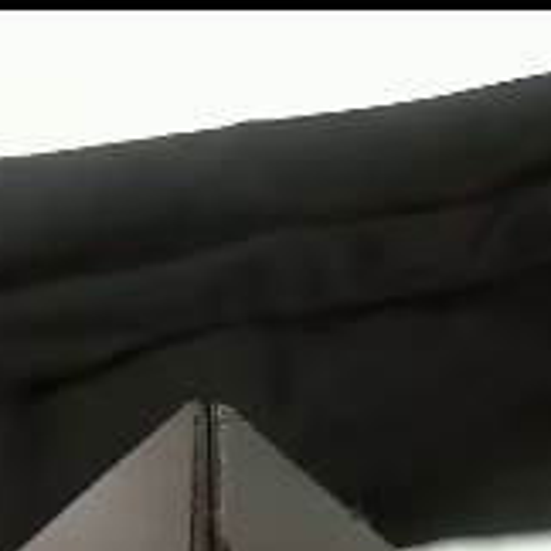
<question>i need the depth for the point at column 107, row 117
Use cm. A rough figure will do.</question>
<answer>31 cm.</answer>
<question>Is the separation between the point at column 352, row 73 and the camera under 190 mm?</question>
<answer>Nope.</answer>
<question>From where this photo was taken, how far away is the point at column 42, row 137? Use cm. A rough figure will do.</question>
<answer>30 cm.</answer>
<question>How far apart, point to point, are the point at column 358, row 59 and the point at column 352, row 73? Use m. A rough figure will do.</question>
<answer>0.01 m.</answer>
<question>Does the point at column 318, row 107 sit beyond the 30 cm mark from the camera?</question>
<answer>Yep.</answer>
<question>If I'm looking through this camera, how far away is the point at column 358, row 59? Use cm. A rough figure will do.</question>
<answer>39 cm.</answer>
